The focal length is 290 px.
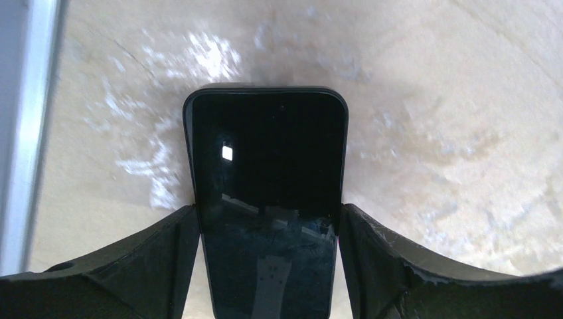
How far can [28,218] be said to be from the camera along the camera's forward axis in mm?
145

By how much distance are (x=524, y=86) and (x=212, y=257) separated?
18.0 centimetres

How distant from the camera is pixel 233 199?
0.14m

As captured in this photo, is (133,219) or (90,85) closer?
(90,85)

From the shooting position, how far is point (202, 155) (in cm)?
13.1

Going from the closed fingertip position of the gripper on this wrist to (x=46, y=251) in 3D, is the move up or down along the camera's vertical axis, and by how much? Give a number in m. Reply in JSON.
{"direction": "down", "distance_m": 0.024}

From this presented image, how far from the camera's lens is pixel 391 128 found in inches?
5.55

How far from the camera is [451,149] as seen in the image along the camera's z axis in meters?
0.15

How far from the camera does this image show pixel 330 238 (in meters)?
0.15

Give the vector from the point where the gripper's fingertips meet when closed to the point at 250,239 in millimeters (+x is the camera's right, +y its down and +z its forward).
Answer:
(-11, 15, 1)

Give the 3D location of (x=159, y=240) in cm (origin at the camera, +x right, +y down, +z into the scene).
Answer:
(-4.5, 2.7, 10.0)

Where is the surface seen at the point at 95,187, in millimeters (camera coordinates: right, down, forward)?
(-95, 13, 141)

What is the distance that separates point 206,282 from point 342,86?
0.14 m

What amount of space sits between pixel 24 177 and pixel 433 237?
22.2 centimetres

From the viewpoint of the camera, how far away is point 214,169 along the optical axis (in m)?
0.13

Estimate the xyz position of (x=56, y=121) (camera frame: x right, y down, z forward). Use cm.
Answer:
(-10.3, -1.8, 12.7)

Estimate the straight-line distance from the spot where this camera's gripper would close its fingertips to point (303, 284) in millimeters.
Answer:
50

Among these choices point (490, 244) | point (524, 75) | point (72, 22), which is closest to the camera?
point (72, 22)

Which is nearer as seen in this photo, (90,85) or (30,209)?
(90,85)

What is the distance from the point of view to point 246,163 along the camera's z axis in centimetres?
13.3

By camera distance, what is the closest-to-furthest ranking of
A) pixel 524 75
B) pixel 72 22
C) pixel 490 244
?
1. pixel 72 22
2. pixel 524 75
3. pixel 490 244

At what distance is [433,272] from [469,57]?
4.36 inches

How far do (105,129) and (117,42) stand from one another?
0.129ft

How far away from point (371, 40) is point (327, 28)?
0.02m

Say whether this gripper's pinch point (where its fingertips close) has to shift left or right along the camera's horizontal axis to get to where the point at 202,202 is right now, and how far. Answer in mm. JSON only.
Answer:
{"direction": "left", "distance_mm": 33}

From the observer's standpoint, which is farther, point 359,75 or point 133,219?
point 133,219

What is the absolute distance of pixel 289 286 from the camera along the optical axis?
0.16 metres
